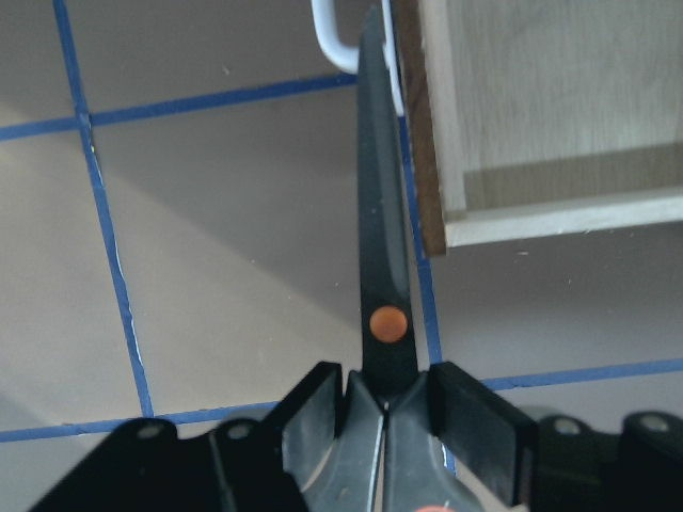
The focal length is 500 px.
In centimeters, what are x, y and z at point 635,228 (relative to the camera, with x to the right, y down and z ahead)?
(20.5, -1.9, 35.8)

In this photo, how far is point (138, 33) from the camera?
0.361m

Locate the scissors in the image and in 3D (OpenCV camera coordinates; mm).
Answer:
(383,268), at (10, 4, 143)

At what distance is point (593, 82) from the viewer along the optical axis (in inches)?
9.10

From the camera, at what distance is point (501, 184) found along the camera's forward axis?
0.245m

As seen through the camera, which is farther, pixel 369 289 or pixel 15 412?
pixel 15 412

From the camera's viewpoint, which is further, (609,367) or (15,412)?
(15,412)

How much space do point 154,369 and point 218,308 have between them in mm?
76

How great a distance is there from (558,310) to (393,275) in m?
0.273

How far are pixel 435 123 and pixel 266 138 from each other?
206 millimetres

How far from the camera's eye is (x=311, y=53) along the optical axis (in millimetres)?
355

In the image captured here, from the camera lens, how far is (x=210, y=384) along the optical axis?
40.1 centimetres

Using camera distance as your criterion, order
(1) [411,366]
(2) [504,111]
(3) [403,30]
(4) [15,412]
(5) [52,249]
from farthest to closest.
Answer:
(4) [15,412]
(5) [52,249]
(2) [504,111]
(3) [403,30]
(1) [411,366]

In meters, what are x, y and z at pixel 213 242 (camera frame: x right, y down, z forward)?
(-0.104, -0.009, 0.382)

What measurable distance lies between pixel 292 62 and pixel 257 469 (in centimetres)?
32.1

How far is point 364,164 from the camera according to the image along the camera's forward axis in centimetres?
15.2

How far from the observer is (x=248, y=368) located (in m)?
0.397

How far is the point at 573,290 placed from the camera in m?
0.369
